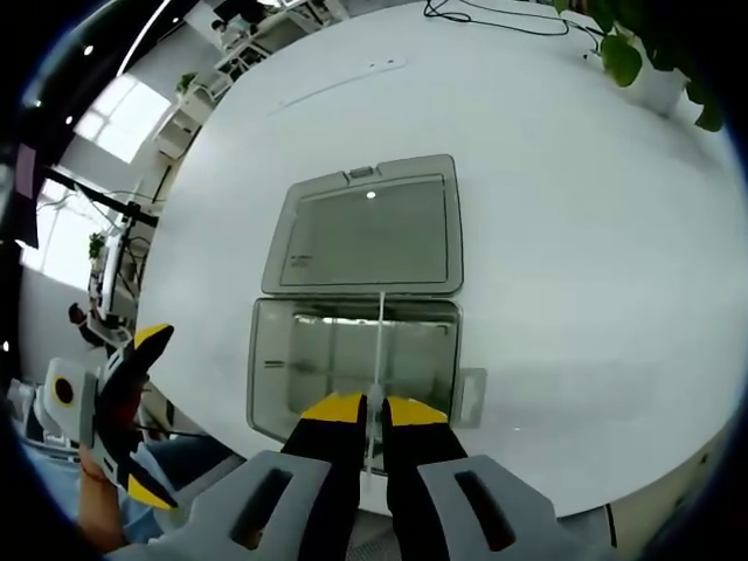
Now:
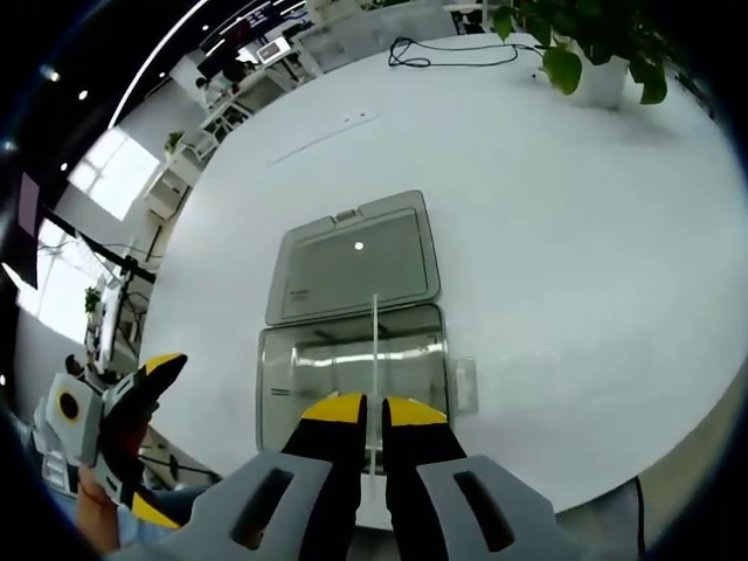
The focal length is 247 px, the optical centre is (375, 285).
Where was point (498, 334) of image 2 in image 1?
[514, 337]
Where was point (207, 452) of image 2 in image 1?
[200, 411]
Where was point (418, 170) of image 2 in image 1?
[450, 130]
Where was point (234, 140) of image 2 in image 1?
[249, 78]
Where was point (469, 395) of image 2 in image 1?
[474, 407]
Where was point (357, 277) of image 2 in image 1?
[367, 248]
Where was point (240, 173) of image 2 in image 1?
[250, 114]
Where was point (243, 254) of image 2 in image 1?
[246, 203]
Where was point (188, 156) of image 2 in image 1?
[201, 96]
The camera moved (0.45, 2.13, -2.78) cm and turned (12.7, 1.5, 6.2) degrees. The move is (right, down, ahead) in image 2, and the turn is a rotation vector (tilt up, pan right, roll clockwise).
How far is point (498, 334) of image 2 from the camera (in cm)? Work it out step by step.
Same point in image 1: (514, 337)
Lens distortion: too large to triangulate
Estimated depth ≈ 17.6 cm
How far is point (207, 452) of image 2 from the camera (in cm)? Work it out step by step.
Same point in image 1: (200, 411)
Lens distortion: too large to triangulate
Estimated depth ≈ 23.5 cm
